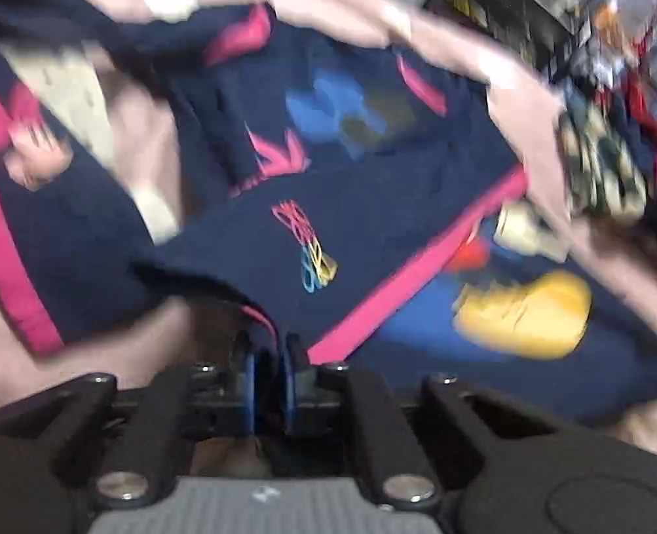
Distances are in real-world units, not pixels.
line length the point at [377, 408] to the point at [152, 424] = 4 cm
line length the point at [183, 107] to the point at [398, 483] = 30 cm
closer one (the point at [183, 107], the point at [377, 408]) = the point at [377, 408]
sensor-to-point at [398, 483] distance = 7 cm
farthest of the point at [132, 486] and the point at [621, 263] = the point at [621, 263]
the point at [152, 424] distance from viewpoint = 8 cm
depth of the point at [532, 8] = 94 cm
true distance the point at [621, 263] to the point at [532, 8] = 77 cm
